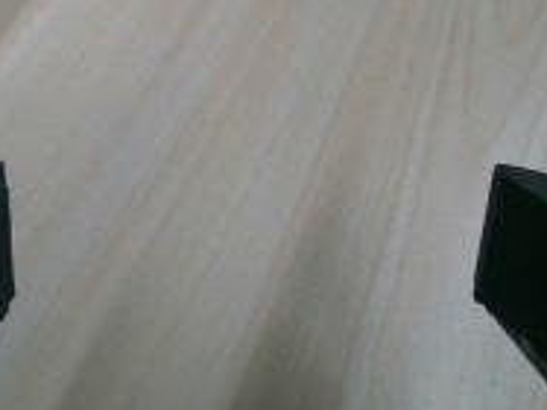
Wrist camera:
Q: The spot at pixel (498, 42) and the spot at pixel (51, 294): which is further from the camera?
A: Between the spot at pixel (498, 42) and the spot at pixel (51, 294), the one lying at greater depth is the spot at pixel (498, 42).
Q: Measure the straight-line distance from the spot at pixel (498, 42) to the spot at pixel (302, 408). A rough figure will do.
A: The spot at pixel (498, 42) and the spot at pixel (302, 408) sit about 12 cm from each other.
Q: Depth estimate for the spot at pixel (302, 341), please. A rough figure will do.
A: The distance between the lens and the spot at pixel (302, 341) is 14 cm.
